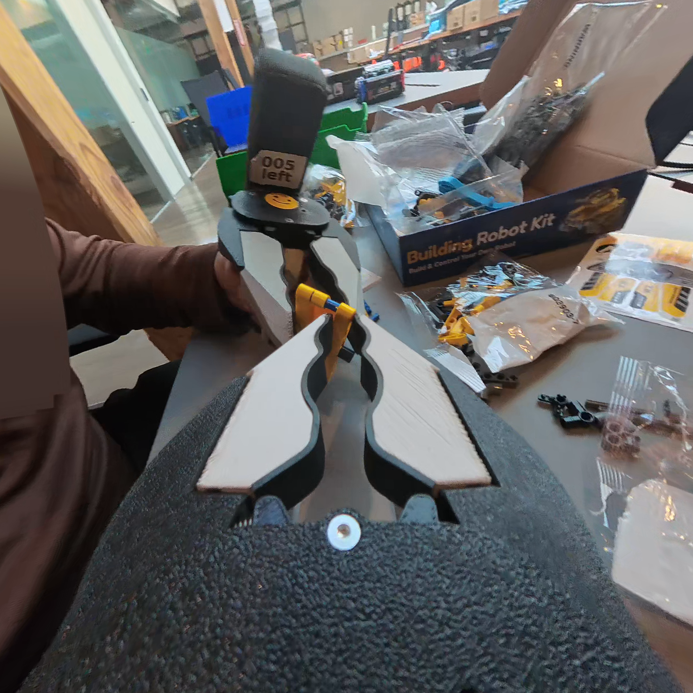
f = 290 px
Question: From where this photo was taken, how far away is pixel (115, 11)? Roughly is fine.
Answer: It's 4.05 m away.

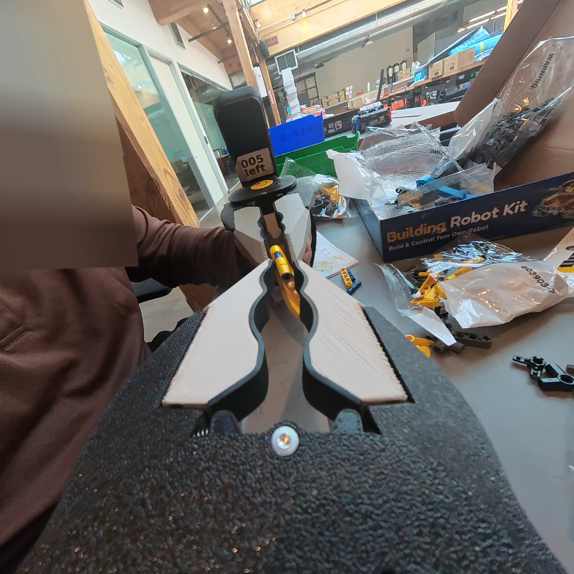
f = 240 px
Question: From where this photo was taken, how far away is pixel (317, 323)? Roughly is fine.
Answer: It's 0.09 m away.

